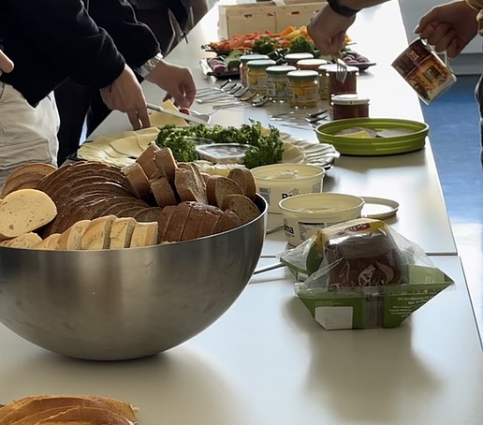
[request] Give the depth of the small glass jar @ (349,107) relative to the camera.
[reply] 3.26 meters
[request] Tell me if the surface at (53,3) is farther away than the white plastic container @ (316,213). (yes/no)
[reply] yes
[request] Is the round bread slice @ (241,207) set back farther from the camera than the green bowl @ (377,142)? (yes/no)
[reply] no
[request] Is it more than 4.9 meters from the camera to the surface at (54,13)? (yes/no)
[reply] no
